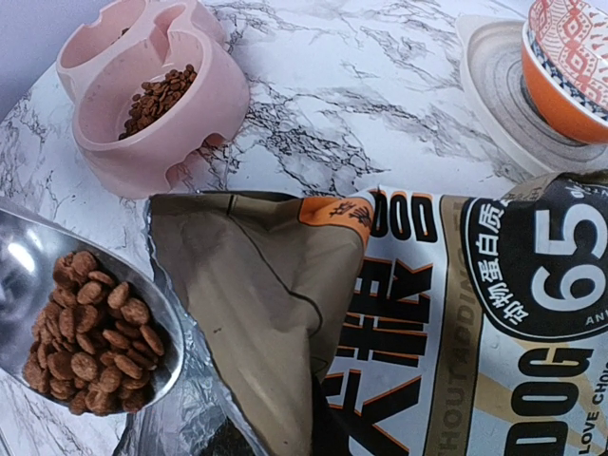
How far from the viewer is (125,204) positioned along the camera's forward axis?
0.24 meters

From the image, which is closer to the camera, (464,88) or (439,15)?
(464,88)

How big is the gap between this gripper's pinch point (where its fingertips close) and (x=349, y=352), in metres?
0.06

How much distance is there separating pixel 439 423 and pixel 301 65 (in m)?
0.28

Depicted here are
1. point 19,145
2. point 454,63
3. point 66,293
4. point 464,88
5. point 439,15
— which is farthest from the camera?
point 19,145

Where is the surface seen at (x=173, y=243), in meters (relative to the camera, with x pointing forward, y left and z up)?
(0.096, 0.038, -0.006)

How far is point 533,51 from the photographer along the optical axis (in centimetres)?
15.6

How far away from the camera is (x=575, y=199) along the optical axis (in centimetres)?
10.6

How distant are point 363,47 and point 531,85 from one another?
0.494 feet

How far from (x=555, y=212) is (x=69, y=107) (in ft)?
1.51

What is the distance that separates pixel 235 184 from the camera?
0.762 feet

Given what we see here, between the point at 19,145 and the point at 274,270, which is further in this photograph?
the point at 19,145

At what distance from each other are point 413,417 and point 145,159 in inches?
8.89

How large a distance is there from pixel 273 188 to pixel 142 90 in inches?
7.07

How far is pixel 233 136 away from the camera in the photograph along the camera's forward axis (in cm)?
24.7

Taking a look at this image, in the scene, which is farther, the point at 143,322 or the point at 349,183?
the point at 349,183

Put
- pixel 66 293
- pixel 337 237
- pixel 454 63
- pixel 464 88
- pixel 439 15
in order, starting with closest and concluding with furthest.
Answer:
pixel 66 293
pixel 337 237
pixel 464 88
pixel 454 63
pixel 439 15

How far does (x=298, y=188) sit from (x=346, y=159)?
40 millimetres

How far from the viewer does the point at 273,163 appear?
233mm

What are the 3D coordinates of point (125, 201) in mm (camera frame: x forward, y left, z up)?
(246, 141, 20)

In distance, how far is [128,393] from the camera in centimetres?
7.1

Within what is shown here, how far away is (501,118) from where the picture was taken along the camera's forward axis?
0.20 metres

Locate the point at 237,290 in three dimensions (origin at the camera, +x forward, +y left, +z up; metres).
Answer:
(0.084, 0.016, -0.017)

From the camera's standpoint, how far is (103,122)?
0.824ft

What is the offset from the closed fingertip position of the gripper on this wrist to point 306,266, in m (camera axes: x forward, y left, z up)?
(0.004, -0.002, 0.040)

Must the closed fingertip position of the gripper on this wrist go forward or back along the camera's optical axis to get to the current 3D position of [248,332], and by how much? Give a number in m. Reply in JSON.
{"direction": "back", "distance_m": 0.020}

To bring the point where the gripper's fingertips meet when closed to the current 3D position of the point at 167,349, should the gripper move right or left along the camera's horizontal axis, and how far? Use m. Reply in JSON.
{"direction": "left", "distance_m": 0.036}
